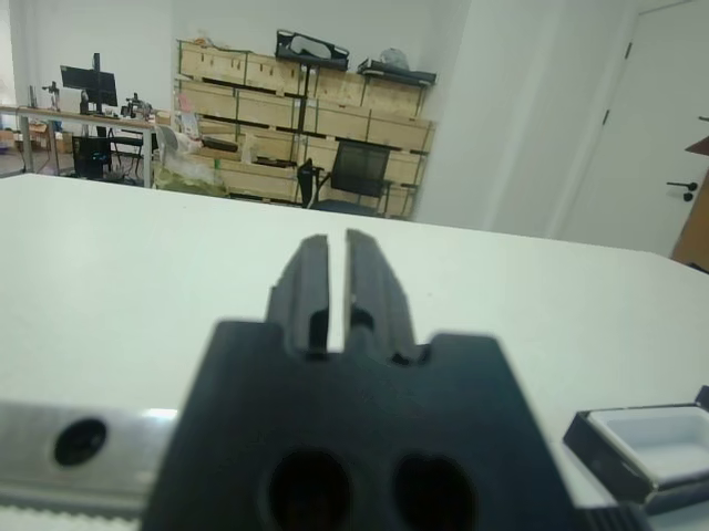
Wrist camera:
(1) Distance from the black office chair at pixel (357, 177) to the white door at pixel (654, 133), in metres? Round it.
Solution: 1.9
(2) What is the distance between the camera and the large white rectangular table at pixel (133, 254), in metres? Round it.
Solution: 0.3
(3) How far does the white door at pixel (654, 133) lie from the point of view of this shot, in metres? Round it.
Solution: 1.9
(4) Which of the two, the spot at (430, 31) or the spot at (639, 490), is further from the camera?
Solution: spot at (430, 31)
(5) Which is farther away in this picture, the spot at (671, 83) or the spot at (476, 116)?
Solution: spot at (476, 116)
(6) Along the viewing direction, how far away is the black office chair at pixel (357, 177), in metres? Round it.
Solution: 2.6
